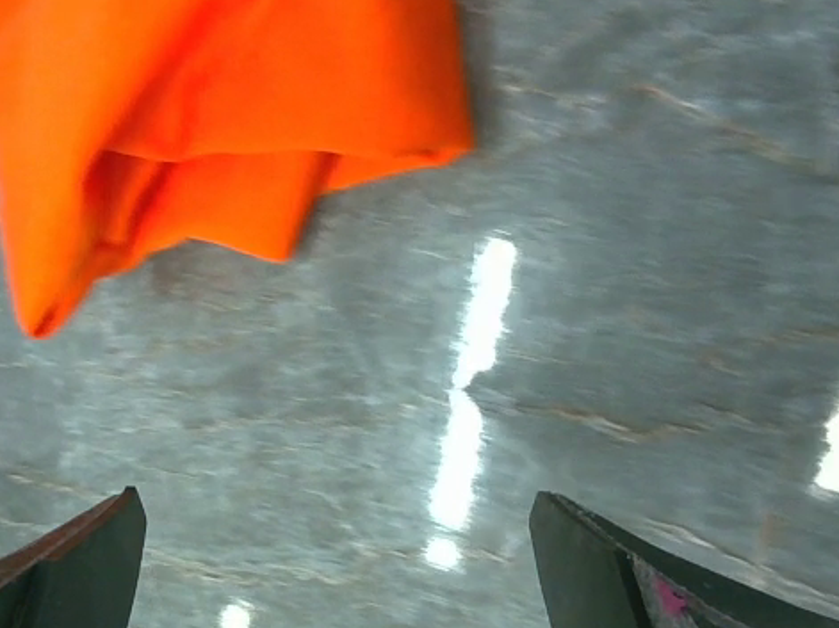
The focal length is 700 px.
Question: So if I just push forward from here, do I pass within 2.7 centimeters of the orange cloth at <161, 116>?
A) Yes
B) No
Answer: B) No

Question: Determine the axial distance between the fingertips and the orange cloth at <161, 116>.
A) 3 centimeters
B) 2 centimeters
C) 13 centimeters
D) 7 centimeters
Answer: C) 13 centimeters

